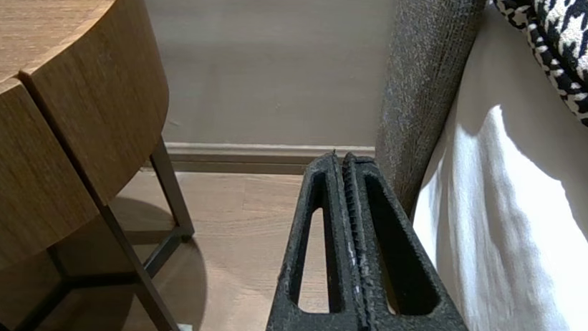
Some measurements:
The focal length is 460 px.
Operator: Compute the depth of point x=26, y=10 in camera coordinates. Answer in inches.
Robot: Estimated at 14.7 inches.
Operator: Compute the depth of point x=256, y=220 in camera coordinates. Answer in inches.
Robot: Estimated at 43.6 inches.
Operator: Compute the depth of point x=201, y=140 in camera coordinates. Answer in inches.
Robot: Estimated at 42.1 inches.
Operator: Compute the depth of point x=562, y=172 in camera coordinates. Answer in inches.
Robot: Estimated at 11.4 inches.
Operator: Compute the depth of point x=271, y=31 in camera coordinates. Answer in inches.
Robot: Estimated at 32.7 inches.
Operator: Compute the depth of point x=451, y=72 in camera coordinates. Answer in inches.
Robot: Estimated at 18.0 inches.
